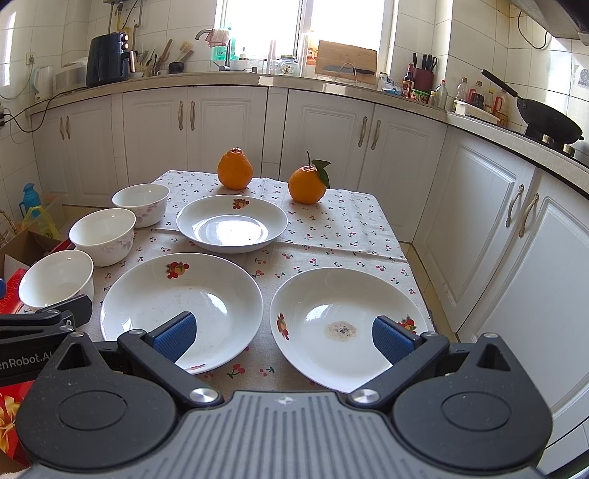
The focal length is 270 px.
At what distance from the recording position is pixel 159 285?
321 millimetres

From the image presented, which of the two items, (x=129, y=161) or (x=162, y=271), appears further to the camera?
(x=129, y=161)

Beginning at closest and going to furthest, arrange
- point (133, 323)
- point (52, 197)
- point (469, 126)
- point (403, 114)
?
point (133, 323), point (469, 126), point (403, 114), point (52, 197)

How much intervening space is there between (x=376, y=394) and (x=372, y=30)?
1922mm

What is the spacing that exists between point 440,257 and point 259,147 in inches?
37.55

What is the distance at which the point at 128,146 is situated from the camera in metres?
1.19

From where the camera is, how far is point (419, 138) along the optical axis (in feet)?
3.55

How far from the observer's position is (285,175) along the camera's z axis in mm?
1257

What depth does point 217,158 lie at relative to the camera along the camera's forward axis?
48.27 inches

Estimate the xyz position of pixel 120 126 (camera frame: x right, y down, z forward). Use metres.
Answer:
(-0.853, -0.656, 1.128)

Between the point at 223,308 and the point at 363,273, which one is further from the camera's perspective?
the point at 363,273

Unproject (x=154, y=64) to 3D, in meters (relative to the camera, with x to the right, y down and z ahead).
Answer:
(-0.825, -1.191, 1.290)

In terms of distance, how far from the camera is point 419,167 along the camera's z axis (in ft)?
3.81

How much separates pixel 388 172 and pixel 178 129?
101.9 centimetres

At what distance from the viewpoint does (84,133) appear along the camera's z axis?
113.7 centimetres

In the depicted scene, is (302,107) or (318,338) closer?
(318,338)

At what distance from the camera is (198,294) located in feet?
1.06

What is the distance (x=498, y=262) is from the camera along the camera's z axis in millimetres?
679

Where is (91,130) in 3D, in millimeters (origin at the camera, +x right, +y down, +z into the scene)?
(-1074, -675, 1131)

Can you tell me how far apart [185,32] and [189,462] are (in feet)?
6.34

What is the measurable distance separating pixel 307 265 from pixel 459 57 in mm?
1531

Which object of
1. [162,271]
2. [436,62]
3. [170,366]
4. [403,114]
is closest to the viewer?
[170,366]

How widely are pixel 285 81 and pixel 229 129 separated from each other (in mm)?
335
